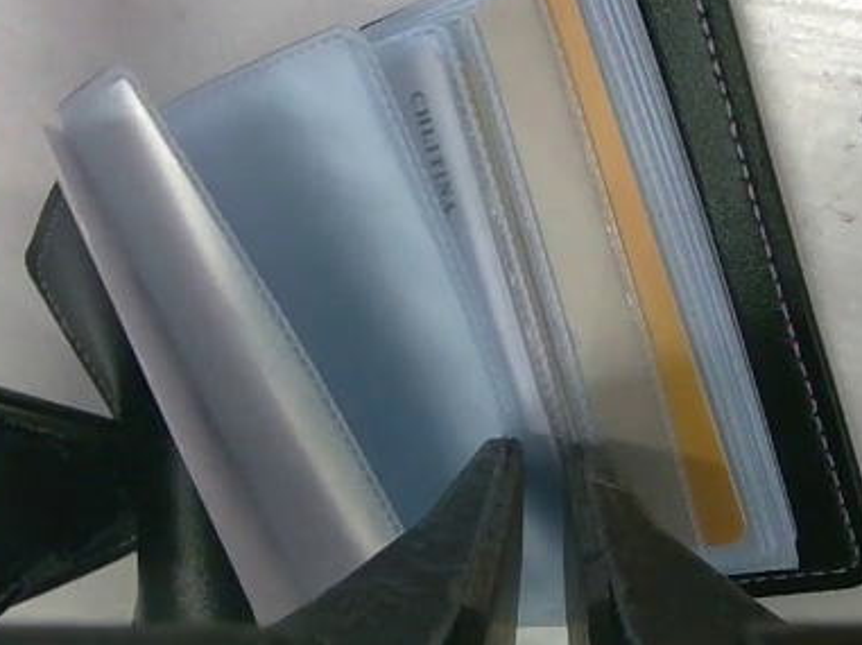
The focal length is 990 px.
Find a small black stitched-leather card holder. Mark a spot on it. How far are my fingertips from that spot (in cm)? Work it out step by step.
Where the fingertips would meet: pixel (538, 463), depth ≈ 14.9 cm
Small black stitched-leather card holder: pixel (428, 241), depth ≈ 15.4 cm
Forward = object depth − fingertip depth = 15.4 − 14.9 = 0.5 cm
Right of the fingertips ≈ -1.7 cm
Down from the fingertips ≈ -3.4 cm
Distance = √(forward² + right² + down²) = √(0.5² + (-1.7)² + (-3.4)²) = 3.8 cm
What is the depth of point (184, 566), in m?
0.179
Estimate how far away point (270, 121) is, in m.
0.156
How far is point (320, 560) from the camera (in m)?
0.165
